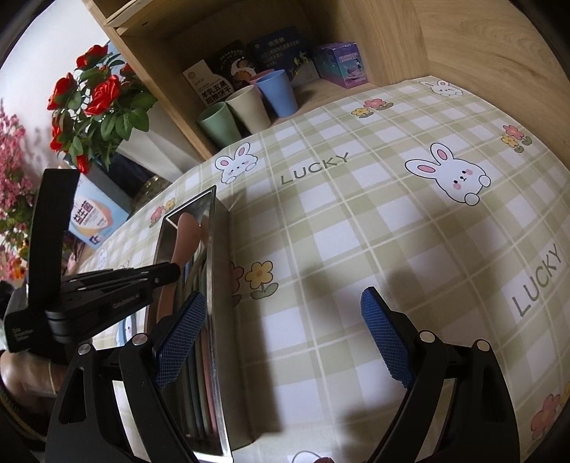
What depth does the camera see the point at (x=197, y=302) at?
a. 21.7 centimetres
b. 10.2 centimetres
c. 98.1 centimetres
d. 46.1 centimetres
b
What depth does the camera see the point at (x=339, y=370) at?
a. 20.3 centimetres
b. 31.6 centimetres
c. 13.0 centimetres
c
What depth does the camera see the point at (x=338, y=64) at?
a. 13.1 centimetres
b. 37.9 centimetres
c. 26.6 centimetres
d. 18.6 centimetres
b
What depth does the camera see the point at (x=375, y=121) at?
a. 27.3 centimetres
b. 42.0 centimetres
a
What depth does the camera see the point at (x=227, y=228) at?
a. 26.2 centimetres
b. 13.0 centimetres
a
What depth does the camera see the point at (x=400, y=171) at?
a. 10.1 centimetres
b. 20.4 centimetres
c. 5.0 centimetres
b
